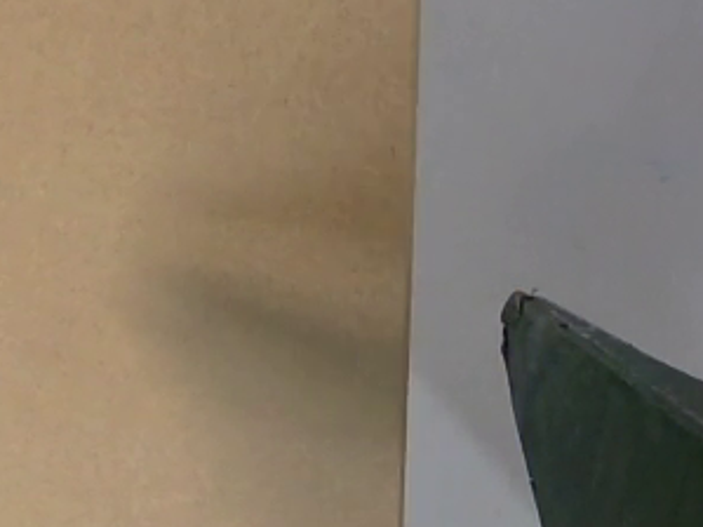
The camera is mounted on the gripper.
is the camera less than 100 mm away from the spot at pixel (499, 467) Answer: no
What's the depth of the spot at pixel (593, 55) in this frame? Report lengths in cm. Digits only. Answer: 30.5
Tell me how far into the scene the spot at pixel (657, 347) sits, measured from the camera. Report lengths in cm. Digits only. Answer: 28.0
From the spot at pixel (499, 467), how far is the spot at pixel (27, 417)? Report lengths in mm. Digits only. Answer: 185
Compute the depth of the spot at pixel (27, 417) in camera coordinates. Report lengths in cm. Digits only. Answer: 18.6
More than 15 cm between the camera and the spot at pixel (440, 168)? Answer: yes
